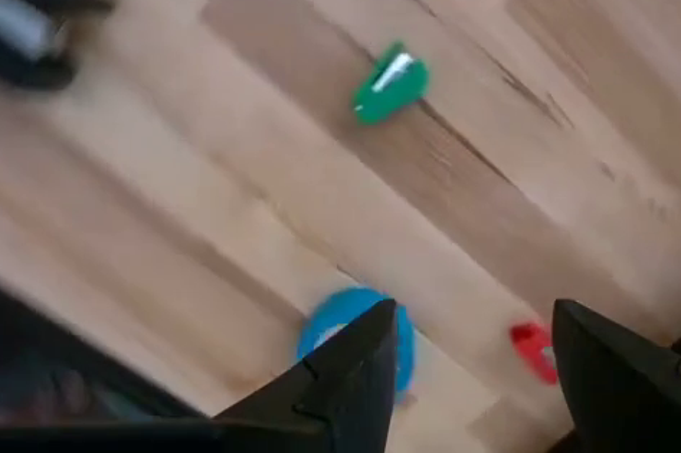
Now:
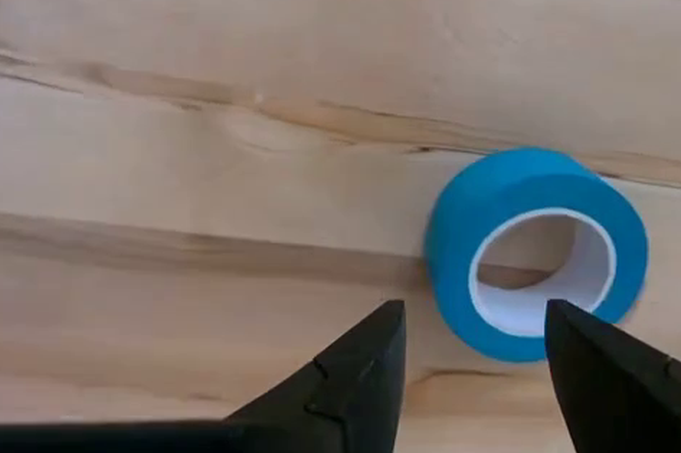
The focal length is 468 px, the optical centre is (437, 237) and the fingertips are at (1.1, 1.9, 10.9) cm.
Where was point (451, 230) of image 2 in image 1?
[329, 314]
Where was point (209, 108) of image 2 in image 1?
[252, 198]
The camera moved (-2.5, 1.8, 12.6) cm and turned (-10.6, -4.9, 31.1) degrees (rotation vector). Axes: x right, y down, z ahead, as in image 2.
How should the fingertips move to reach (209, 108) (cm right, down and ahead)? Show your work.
Match in image 1: (252, 198)
Lens distortion: small
Corrected for the turn = (252, 198) rotated by (10.6, 4.9, -31.1) degrees = (277, 206)
Disparity in y = 206 - 108 = 98 px
Pixels from centre = 206 - 237 = -31 px
Depth = (focal length * move down - pixels from centre * move ahead) / disparity = (468 * 1.8 - (-31) * 12.6) / 98 = (842.4 - (-390.6)) / 98 = 1233 / 98 = 12.6 cm
Right of the camera = (x - centre x) * depth / focal length = (209 - 437) * 12.6 / 468 = -6.1 cm
Down from the camera = (y - centre y) * depth / focal length = (108 - 237) * 12.6 / 468 = -3.5 cm
From the fingertips = (right, down, depth) - fingertips = (-6.1, -3.5, 12.6) - (1.1, 1.9, 10.9) = (-7.2, -5.4, 1.7) cm
Between the fingers? no
